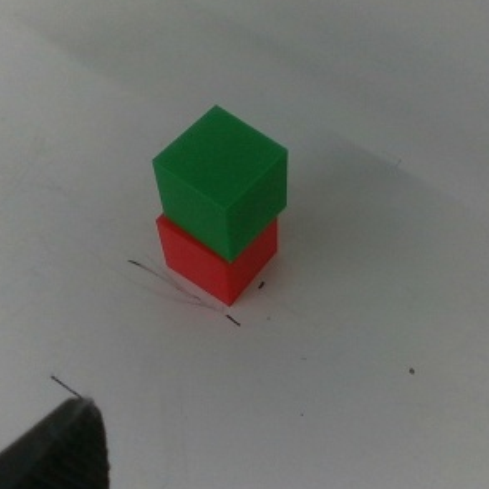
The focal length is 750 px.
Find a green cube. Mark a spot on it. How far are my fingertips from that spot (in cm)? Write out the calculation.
Where the fingertips would meet: pixel (315, 456), depth ≈ 11.9 cm
Green cube: pixel (222, 164), depth ≈ 37.5 cm
Ahead = object depth - fingertip depth = 37.5 - 11.9 = 25.6 cm
Right of the fingertips ≈ -3.0 cm
Down from the fingertips ≈ -7.7 cm
Straight-line distance = sqrt(ahead^2 + right^2 + down^2) = sqrt(25.6^2 + (-3.0)^2 + (-7.7)^2) = 26.9 cm
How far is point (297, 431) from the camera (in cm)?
40.4
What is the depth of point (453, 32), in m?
0.581
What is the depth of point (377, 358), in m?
0.426
